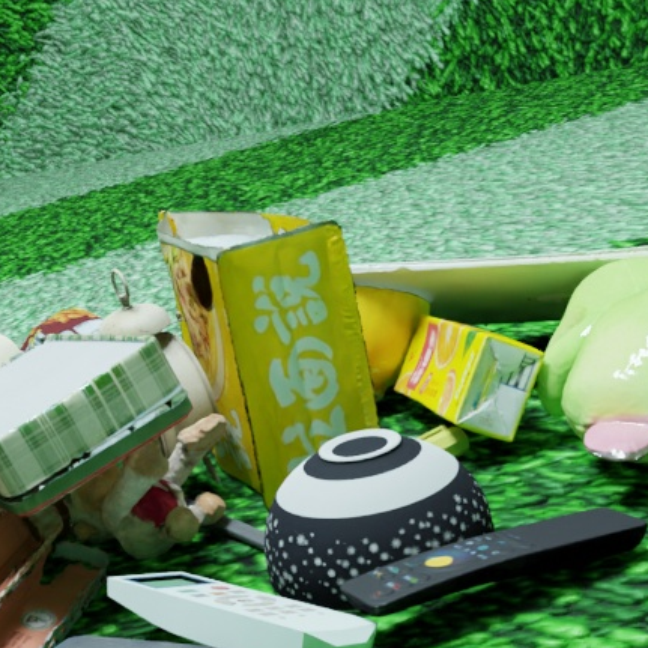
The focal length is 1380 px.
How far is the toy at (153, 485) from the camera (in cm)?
80.6
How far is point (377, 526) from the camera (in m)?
0.683
